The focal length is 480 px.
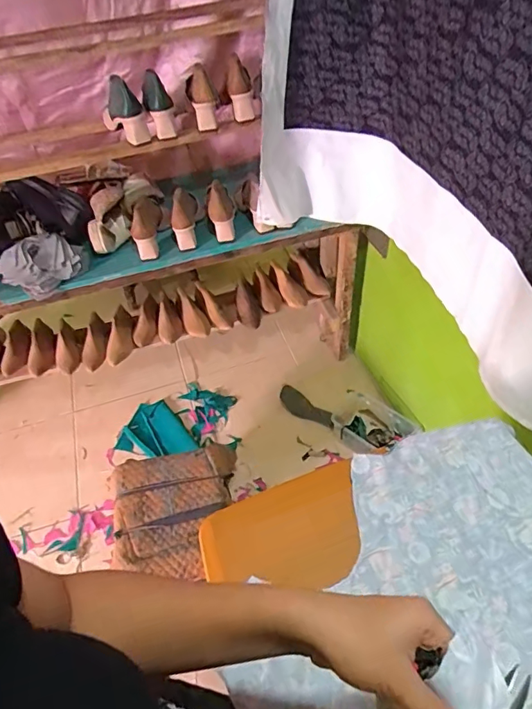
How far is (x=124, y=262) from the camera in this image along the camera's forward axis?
4.044ft

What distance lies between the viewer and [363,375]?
183.0cm

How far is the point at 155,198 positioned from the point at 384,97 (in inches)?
24.90

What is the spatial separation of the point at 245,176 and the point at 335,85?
33.5 centimetres

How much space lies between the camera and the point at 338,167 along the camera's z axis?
1228 mm

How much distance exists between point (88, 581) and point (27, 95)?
129.3 centimetres

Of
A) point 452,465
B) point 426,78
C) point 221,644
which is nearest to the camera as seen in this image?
point 221,644

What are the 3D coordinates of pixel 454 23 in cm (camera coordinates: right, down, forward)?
(32.7, -57.5, 83.6)

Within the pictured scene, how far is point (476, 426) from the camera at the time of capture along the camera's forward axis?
71.7cm

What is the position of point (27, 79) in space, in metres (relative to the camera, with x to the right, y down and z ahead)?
(-0.579, -0.667, 1.168)

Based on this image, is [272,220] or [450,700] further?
[272,220]

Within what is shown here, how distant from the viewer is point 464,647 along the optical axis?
30.7 cm

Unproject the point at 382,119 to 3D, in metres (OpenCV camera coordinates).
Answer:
(0.278, -0.560, 1.150)

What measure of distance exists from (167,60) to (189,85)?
0.21 metres

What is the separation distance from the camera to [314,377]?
6.154 ft

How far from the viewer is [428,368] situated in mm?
1769

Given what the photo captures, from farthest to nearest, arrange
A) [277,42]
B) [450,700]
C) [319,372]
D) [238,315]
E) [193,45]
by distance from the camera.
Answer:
[319,372], [238,315], [193,45], [277,42], [450,700]

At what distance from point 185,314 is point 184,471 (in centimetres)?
59.2

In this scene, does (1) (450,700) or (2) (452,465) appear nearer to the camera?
(1) (450,700)

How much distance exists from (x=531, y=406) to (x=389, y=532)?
39.9 cm

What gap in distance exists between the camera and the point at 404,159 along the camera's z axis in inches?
44.42

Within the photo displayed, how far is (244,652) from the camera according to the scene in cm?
33.3
